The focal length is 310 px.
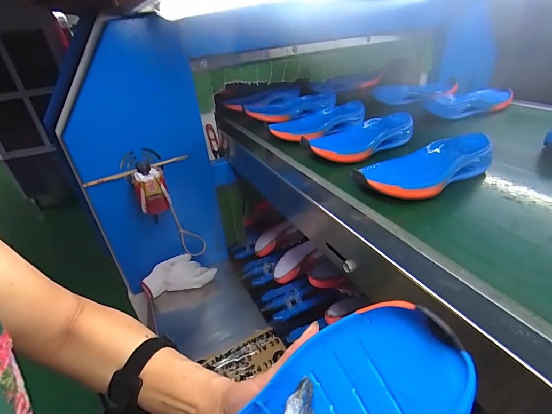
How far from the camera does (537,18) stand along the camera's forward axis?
0.988 meters

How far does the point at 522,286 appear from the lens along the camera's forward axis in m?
0.292

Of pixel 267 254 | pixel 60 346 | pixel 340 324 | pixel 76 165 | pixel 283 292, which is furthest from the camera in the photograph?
pixel 267 254

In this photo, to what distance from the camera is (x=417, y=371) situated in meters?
0.178

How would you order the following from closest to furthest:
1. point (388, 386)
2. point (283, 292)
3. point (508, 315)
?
1. point (388, 386)
2. point (508, 315)
3. point (283, 292)

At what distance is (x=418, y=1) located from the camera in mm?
853

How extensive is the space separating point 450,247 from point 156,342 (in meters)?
0.335

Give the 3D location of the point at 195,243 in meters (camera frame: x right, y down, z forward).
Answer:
(-0.223, 0.099, 0.853)

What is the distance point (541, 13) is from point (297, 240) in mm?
1064

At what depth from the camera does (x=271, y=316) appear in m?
0.778

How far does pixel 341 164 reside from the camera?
54.0 centimetres

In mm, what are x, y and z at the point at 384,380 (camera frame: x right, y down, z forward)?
(66, 107, 191)

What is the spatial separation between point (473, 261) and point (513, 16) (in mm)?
1032

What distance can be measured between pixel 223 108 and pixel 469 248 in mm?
719

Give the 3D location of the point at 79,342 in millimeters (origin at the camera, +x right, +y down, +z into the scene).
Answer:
(-205, 141, 324)

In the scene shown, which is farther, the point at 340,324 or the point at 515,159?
the point at 515,159

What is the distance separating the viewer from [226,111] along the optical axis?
86.6cm

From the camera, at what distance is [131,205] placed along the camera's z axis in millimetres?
736

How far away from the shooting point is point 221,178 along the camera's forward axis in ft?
2.682

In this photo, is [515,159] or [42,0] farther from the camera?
[42,0]

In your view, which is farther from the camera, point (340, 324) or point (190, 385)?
point (190, 385)

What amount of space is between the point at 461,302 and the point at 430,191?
7.12 inches

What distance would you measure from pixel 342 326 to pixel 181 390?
6.83 inches
